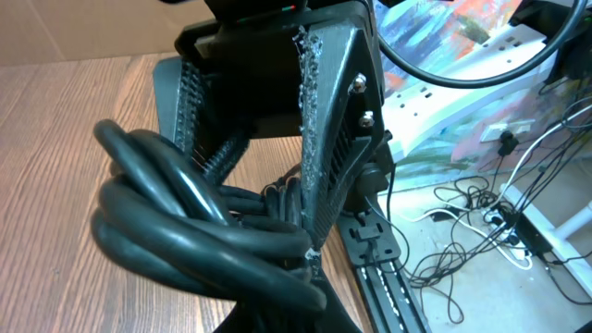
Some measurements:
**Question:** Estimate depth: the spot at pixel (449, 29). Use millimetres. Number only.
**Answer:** 903

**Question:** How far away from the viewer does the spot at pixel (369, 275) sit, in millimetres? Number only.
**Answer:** 375

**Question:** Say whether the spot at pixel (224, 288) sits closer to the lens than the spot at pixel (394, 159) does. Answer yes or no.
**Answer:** Yes

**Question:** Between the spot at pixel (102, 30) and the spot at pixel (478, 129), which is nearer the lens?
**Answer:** spot at pixel (102, 30)

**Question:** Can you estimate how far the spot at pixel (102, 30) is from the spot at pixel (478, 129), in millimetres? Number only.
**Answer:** 1380

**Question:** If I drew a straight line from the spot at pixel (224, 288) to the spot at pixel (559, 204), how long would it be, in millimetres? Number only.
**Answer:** 1884

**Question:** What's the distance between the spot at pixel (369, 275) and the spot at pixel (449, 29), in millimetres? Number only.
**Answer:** 850

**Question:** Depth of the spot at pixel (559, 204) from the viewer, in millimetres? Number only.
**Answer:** 1437

